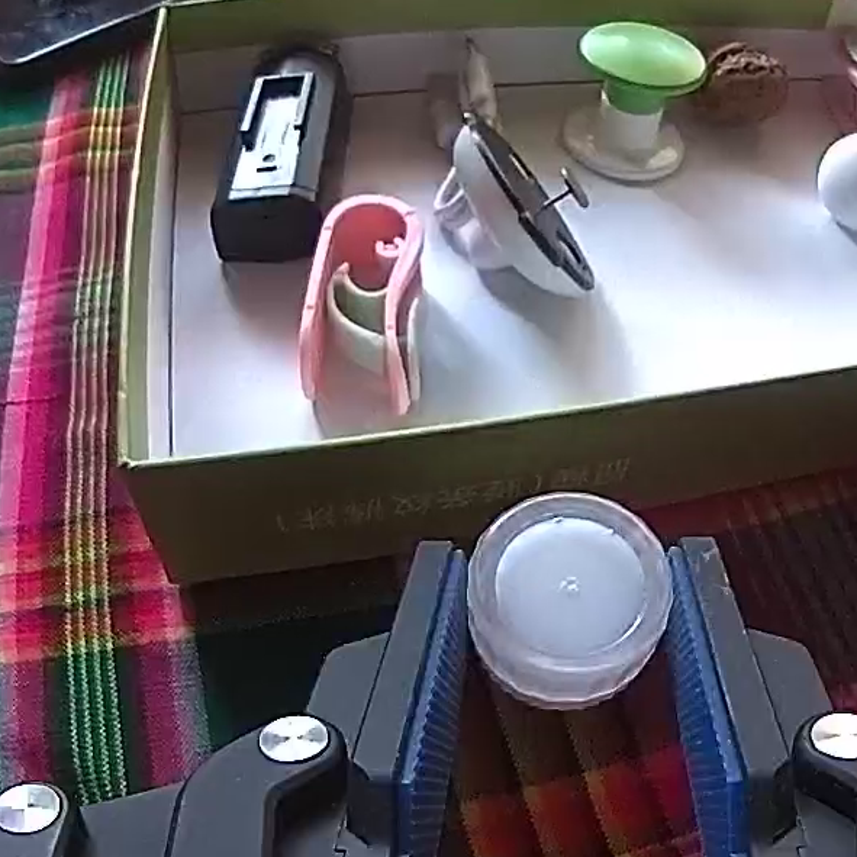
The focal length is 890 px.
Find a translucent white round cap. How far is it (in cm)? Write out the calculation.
Position in the image: (567, 603)
Opposite edges: (559, 709), (579, 495)
Span in the image = sqrt((579 - 559)**2 + (709 - 495)**2) = 215 px
Physical span ~ 2.9 cm
Distance = focal length * physical span / span in the image = 890 * 2.9 / 215 = 12.0 cm
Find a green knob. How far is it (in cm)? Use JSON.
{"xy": [638, 77], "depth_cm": 21.3}
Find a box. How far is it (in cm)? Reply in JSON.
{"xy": [418, 498], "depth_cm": 13.8}
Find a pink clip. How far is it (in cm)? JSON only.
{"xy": [360, 297], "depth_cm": 17.5}
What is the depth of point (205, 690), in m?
0.131
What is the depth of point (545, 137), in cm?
24.1
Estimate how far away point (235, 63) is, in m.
0.220
